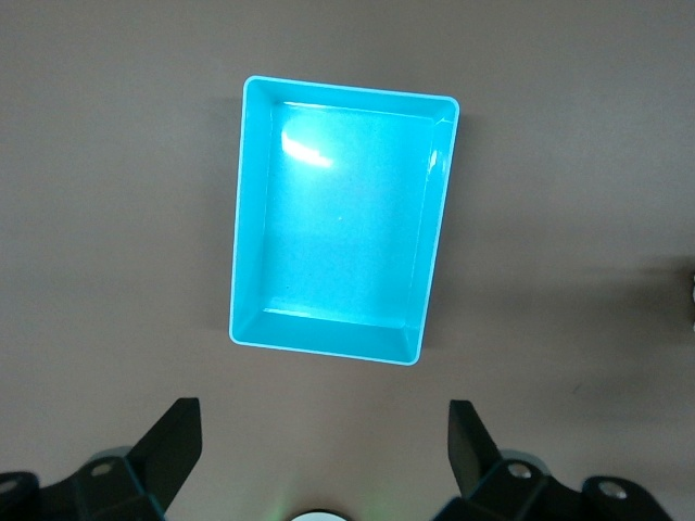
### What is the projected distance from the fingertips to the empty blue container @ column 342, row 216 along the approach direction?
About 438 millimeters.

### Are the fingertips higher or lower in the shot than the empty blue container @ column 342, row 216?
Lower.

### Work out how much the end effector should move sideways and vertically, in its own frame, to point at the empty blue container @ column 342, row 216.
Left 2 millimeters, up 92 millimeters.

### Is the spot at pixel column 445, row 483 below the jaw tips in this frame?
Yes.

